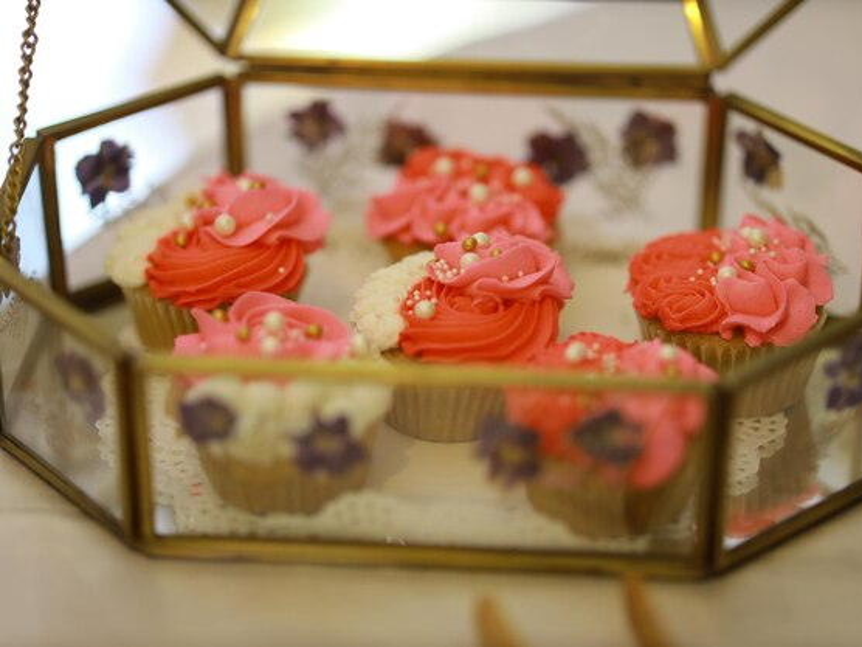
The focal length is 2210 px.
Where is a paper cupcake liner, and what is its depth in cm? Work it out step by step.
Pixel: (278, 483)
Endpoints: (210, 481), (363, 483)
Size in pixels = sqrt((363 - 210)^2 + (483 - 481)^2) = 153 px
Real size ≈ 4.2 cm
Depth = focal length * real size / size in pixels = 2210 * 4.2 / 153 = 60.7 cm
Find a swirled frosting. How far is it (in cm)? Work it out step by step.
Pixel: (275, 399)
Endpoints: (175, 339), (380, 416)
Size in pixels = sqrt((380 - 175)^2 + (416 - 339)^2) = 219 px
Real size ≈ 5.8 cm
Depth = focal length * real size / size in pixels = 2210 * 5.8 / 219 = 58.5 cm
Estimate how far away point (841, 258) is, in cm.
71.6
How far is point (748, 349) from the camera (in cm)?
67.4
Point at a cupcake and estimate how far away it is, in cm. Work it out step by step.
Pixel: (602, 438)
Endpoints: (490, 466), (704, 413)
Size in pixels = sqrt((704 - 490)^2 + (466 - 413)^2) = 220 px
Real size ≈ 5.8 cm
Depth = focal length * real size / size in pixels = 2210 * 5.8 / 220 = 58.3 cm
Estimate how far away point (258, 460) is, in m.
0.595
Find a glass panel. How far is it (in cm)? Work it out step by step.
Pixel: (422, 463)
Endpoints: (152, 453), (696, 477)
Size in pixels = sqrt((696 - 152)^2 + (477 - 453)^2) = 545 px
Real size ≈ 14.7 cm
Depth = focal length * real size / size in pixels = 2210 * 14.7 / 545 = 59.6 cm
